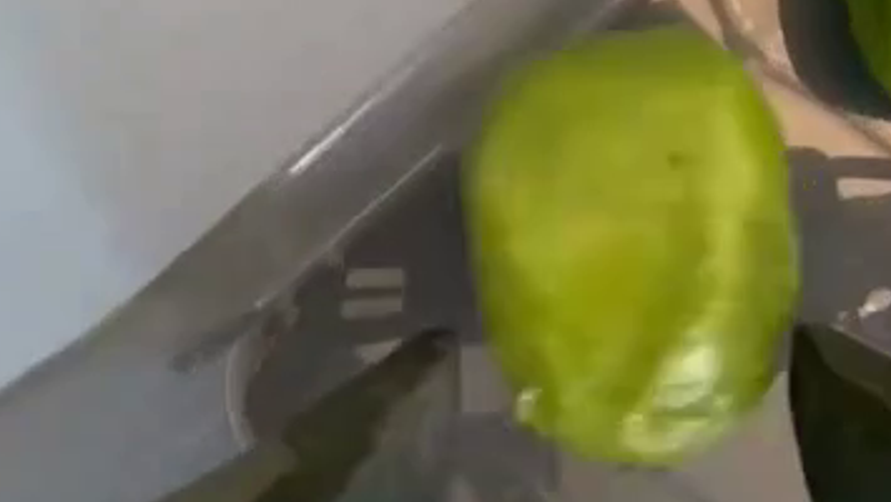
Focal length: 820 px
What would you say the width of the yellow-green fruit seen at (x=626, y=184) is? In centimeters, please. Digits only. 4.0
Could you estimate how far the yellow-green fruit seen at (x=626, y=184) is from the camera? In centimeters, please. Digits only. 9.9
